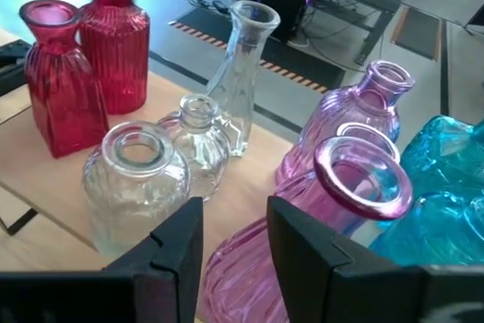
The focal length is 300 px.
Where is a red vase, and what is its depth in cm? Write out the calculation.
Location: (66, 96)
Edge pixels: (28, 83), (89, 67)
Apparent size = sqrt((89 - 28)^2 + (83 - 67)^2) = 63 px
True size: about 4.6 cm
Distance from the camera = focal length * true size / apparent size = 300 * 4.6 / 63 = 21.9 cm
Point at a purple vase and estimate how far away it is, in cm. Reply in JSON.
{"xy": [361, 102], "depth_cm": 19.8}
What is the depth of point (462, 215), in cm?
17.2
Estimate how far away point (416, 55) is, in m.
3.034
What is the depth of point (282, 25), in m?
2.597
